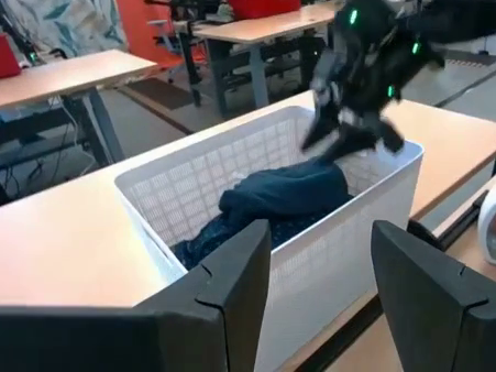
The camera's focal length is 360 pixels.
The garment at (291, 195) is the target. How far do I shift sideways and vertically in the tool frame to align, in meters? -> Left: 0.013 m, then down: 0.145 m
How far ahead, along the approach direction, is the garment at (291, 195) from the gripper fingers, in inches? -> 14.9 in
